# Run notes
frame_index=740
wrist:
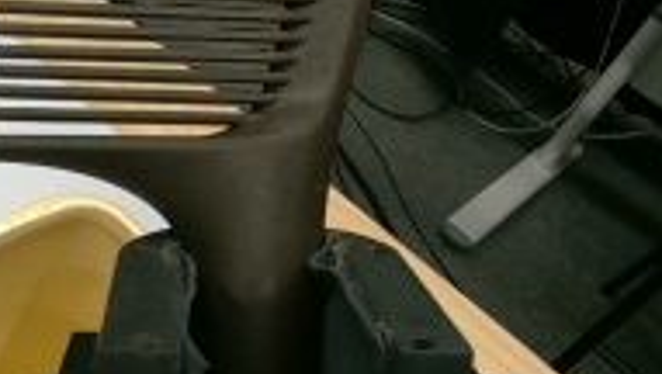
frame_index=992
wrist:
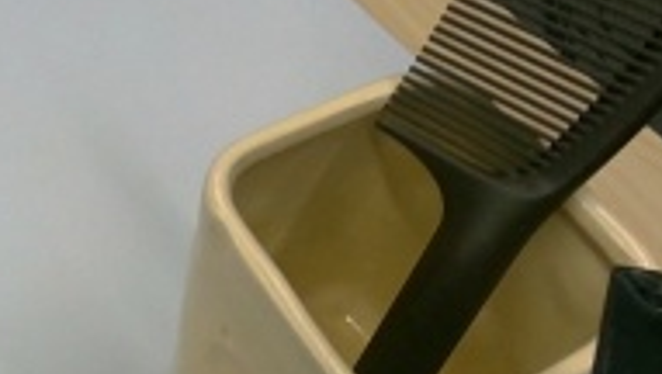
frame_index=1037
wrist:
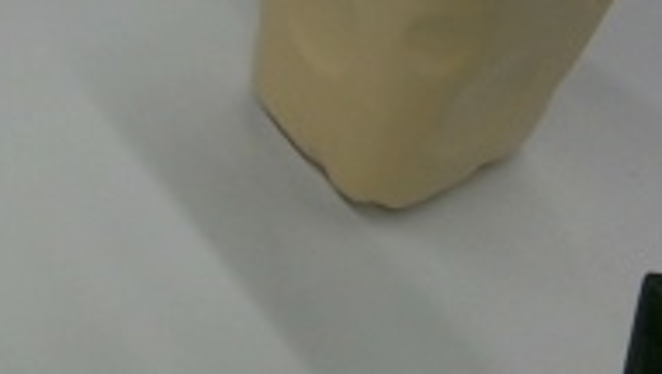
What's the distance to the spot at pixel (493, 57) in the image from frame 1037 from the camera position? 20.7 cm
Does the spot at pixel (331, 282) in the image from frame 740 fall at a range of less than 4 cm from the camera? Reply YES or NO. NO
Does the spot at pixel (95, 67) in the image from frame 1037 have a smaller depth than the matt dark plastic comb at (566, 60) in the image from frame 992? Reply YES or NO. NO
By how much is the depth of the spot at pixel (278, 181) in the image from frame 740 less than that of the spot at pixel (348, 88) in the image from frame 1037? 12.8 cm
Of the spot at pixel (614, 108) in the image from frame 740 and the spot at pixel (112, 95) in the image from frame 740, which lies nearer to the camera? The spot at pixel (112, 95) in the image from frame 740
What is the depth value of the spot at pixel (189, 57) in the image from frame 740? 9.5 cm
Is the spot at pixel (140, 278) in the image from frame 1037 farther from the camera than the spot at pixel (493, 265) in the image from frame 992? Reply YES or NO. YES
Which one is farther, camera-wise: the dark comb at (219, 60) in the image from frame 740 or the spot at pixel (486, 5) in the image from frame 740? The spot at pixel (486, 5) in the image from frame 740
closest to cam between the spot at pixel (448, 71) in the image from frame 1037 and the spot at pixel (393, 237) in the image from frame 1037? The spot at pixel (448, 71) in the image from frame 1037
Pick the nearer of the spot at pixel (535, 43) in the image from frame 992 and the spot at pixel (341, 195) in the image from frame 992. The spot at pixel (535, 43) in the image from frame 992
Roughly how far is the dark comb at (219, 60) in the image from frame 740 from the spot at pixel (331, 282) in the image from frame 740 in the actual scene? 3.1 cm
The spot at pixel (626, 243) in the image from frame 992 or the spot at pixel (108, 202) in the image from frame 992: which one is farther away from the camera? The spot at pixel (108, 202) in the image from frame 992
